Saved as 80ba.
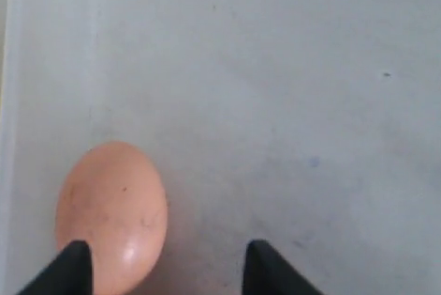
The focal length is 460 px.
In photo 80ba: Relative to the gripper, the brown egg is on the left.
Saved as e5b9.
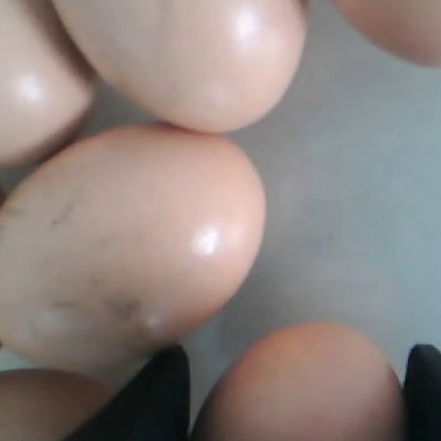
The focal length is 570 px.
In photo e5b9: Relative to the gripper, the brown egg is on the left.
